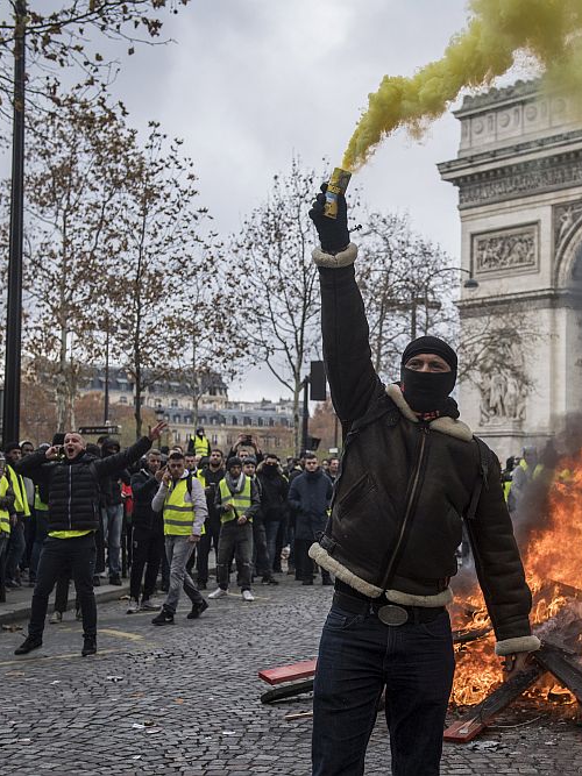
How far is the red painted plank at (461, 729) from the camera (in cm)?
520.7
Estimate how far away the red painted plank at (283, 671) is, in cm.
625.8
